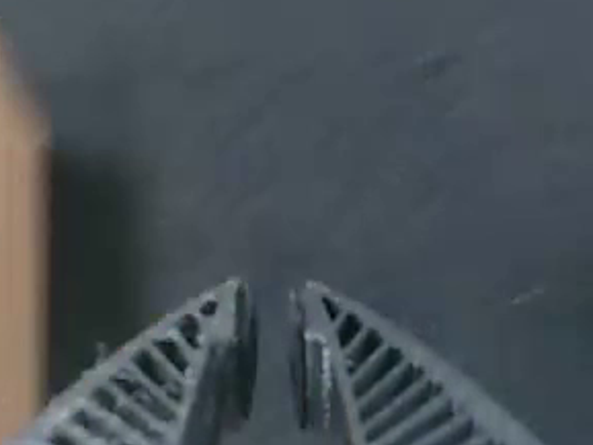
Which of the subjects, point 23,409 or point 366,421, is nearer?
point 366,421

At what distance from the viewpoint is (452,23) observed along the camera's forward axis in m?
0.28

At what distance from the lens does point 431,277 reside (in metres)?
0.25

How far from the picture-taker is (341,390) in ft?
0.37

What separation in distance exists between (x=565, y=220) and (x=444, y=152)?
0.129 ft

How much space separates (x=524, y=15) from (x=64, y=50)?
14.7 cm

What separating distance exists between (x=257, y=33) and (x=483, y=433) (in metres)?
0.21

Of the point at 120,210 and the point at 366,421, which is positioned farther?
the point at 120,210

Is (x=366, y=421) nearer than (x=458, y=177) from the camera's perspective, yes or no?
Yes

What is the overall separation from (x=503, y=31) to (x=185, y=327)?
189 millimetres

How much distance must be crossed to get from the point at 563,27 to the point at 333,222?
0.09 m

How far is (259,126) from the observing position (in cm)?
28.0

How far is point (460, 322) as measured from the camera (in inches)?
9.72

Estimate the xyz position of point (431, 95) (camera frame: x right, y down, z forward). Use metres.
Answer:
(0.041, -0.038, 0.276)

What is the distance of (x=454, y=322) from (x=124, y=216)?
0.10m

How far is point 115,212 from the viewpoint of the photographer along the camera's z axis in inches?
10.84

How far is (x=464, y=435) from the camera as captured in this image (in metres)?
0.10

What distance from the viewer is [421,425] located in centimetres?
10.4

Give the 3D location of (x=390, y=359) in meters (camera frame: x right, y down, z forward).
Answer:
(0.012, 0.017, 0.117)

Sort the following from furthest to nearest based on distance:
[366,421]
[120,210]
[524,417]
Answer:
1. [120,210]
2. [524,417]
3. [366,421]

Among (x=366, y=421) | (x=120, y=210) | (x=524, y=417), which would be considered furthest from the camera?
(x=120, y=210)

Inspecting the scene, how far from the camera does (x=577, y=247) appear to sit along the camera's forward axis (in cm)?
25.1

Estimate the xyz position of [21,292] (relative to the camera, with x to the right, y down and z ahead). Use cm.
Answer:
(-7.5, 1.9, 26.1)
